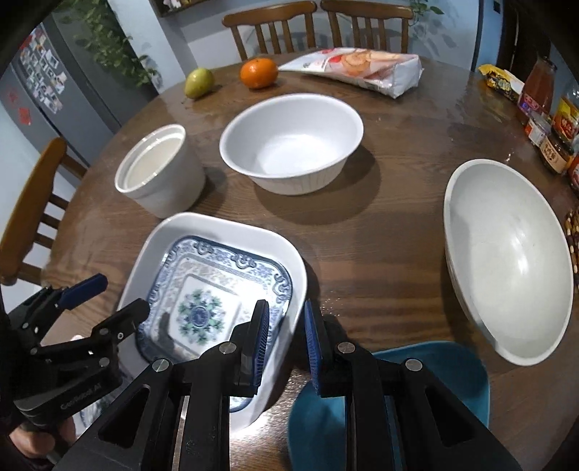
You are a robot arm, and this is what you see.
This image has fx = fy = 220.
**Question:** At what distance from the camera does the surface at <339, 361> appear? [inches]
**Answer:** 2.9 in from the camera.

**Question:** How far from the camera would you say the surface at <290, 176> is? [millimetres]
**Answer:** The surface at <290, 176> sits about 135 mm away.

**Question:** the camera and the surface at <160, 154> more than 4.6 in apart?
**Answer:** yep

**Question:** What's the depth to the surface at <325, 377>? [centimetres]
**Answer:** 6.8 cm.

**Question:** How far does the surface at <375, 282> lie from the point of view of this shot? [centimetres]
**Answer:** About 14.6 cm.

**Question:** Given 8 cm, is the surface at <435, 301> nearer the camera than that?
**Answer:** nope

